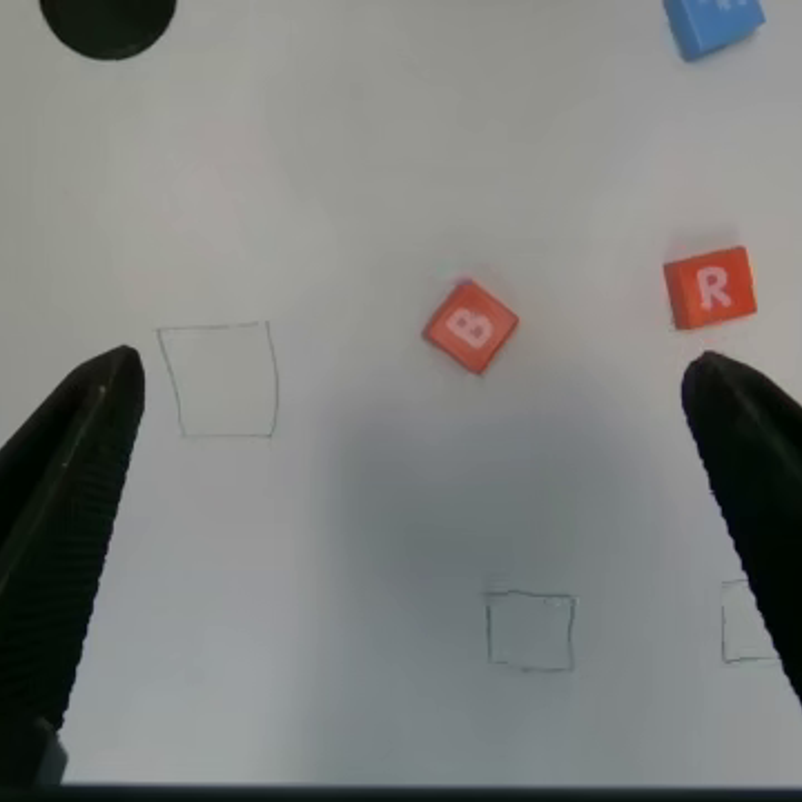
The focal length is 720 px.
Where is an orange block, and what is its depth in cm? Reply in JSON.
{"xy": [709, 279], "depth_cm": 30.3}
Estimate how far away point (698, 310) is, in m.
0.305
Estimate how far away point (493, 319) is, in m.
0.302
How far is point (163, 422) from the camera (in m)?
0.321
